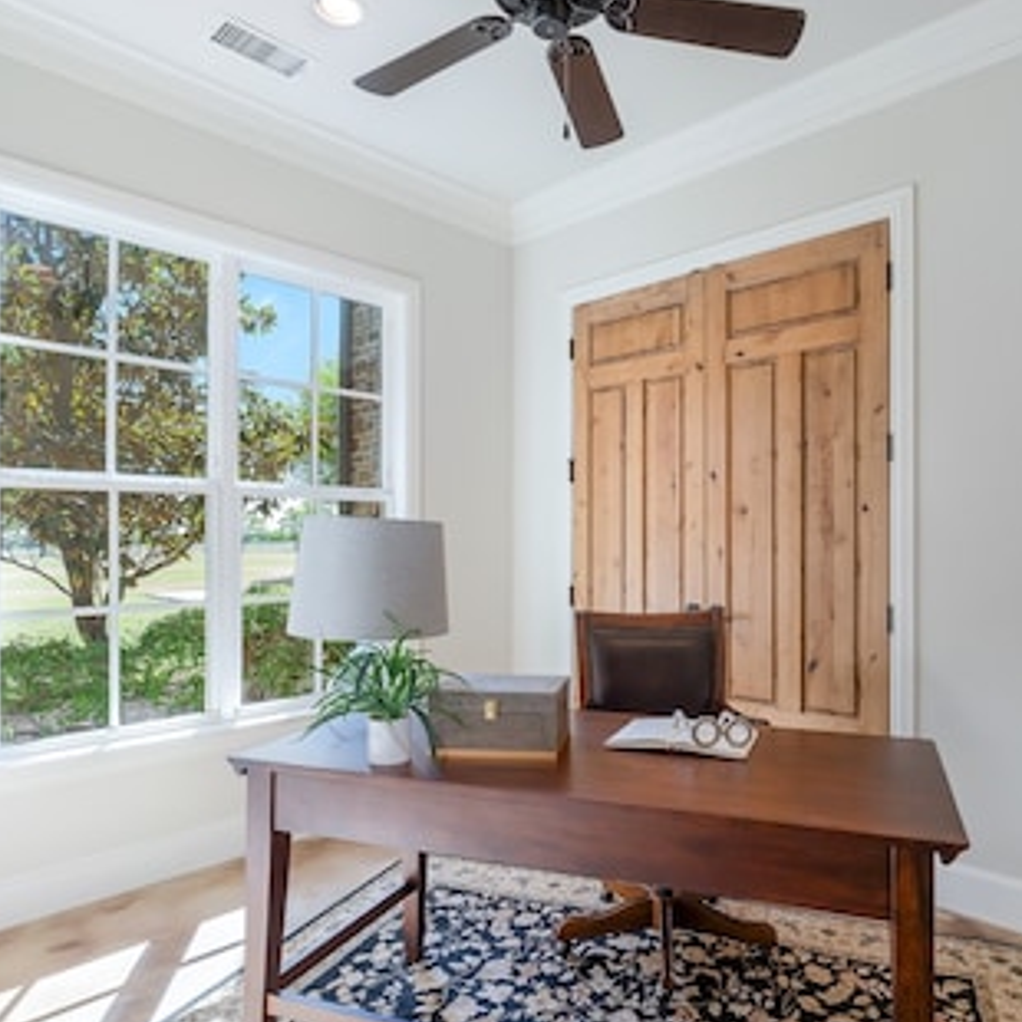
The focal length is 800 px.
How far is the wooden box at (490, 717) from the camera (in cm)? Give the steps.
Edges: (429, 716), (569, 719)
Real span ≈ 29.8 cm
Span in pixels = √((569 − 429)² + (719 − 716)²) = 140 px
Depth = focal length × real span ÷ span in pixels = 800 × 29.8 ÷ 140 = 170.3 cm
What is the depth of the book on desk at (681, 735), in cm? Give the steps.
Edges: (607, 737), (757, 737)
Real span ≈ 33.2 cm
Span in pixels = 757 − 607 = 150 px
Depth = focal length × real span ÷ span in pixels = 800 × 33.2 ÷ 150 = 177.1 cm
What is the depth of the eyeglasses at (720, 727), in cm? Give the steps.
Edges: (676, 730), (757, 730)
Real span ≈ 17.7 cm
Span in pixels = 757 − 676 = 81 px
Depth = focal length × real span ÷ span in pixels = 800 × 17.7 ÷ 81 = 174.8 cm
